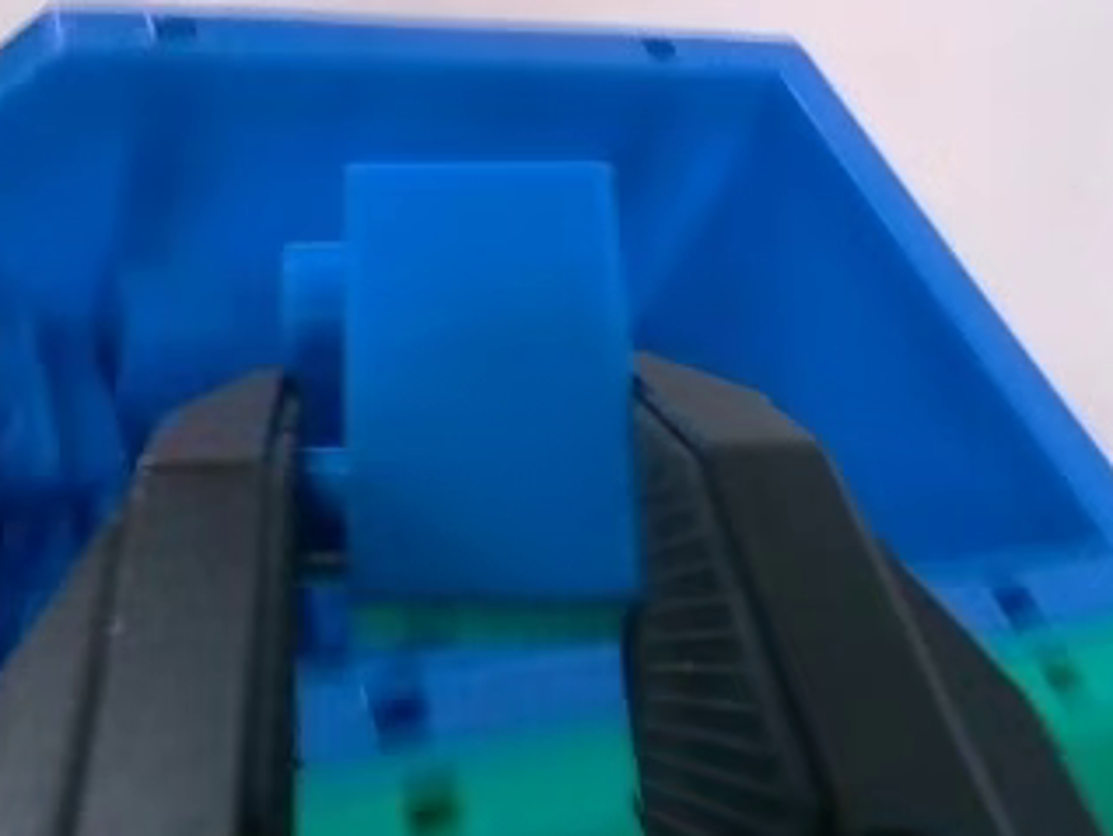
Input: What's the smooth blue block's width? Tell me briefly.
Output: Around 1.8 cm, I'd say.
